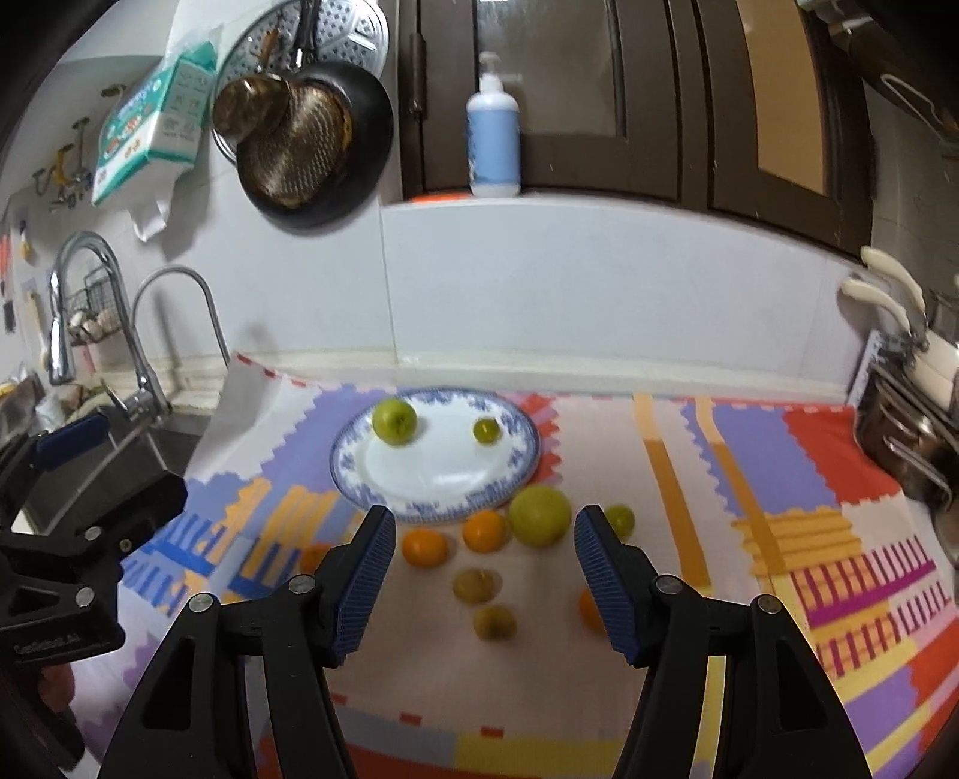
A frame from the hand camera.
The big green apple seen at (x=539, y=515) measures 4.9 centimetres across.
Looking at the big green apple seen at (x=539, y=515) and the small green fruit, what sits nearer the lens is the big green apple.
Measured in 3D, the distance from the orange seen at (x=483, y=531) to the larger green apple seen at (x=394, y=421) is 16.4 centimetres.
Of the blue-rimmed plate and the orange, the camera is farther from the blue-rimmed plate.
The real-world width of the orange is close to 3.5 centimetres.
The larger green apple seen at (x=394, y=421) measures 4.9 centimetres across.
